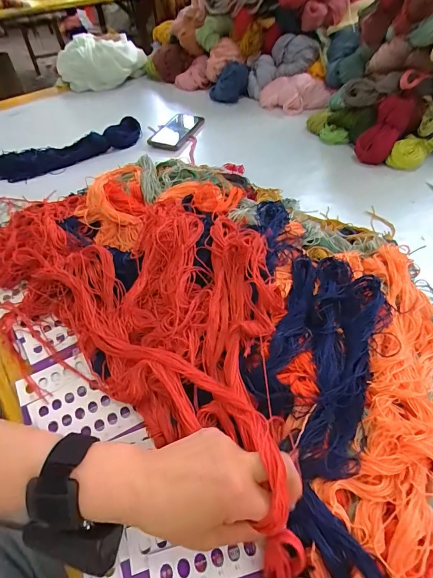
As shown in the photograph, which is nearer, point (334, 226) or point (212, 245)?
point (212, 245)

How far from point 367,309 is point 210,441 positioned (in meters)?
0.212

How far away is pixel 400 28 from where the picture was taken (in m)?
0.620

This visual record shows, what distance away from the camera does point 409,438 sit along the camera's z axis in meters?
0.284

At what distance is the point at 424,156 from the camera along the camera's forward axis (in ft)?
2.116

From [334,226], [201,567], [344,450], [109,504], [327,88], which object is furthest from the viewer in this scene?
[327,88]

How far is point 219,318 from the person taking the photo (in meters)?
0.352

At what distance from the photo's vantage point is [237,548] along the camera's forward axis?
0.270 metres

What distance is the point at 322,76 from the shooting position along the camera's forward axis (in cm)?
83.9

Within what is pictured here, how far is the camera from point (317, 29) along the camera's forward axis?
32.10 inches

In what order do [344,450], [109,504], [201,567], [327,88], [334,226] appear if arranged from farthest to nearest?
[327,88] > [334,226] > [344,450] > [201,567] > [109,504]

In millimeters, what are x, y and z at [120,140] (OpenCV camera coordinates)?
(-209, -323, 736)

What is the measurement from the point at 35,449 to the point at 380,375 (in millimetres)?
299

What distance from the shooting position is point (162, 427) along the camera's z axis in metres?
0.323

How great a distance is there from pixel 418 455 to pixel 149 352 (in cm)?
25.3

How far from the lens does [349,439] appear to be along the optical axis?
0.297 metres

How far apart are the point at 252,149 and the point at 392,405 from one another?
630 millimetres

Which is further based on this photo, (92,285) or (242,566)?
(92,285)

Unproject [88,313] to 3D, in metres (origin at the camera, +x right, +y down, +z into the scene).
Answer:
(-0.145, 0.028, 0.382)

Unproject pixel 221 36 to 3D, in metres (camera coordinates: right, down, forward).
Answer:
(0.013, -0.658, 0.882)

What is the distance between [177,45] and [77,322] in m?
0.966

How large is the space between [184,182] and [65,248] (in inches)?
7.46

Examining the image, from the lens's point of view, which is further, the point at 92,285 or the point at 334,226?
the point at 334,226
